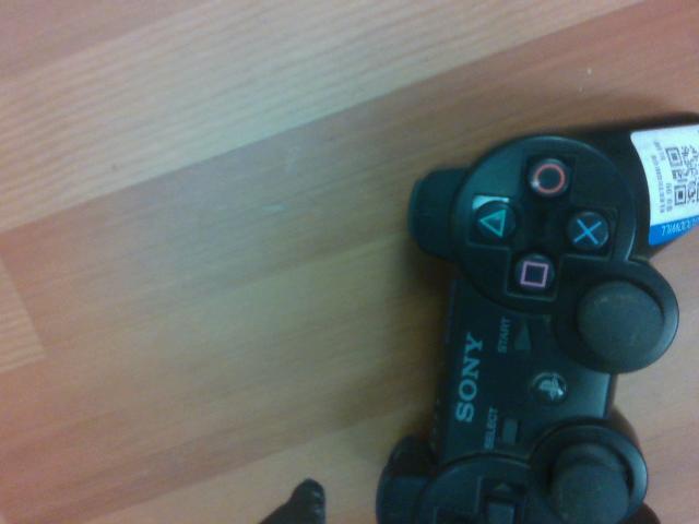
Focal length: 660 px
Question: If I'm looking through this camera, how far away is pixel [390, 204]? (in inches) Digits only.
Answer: 8.6

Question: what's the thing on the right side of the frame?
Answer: A black Sony game controller.

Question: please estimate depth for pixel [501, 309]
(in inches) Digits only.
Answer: 7.0

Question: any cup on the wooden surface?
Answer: No, no cup in view.

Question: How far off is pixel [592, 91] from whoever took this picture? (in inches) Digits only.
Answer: 8.4

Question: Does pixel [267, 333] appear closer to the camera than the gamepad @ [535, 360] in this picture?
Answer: Nope

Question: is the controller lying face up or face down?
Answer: It's lying face up, with the buttons and sticks showing.

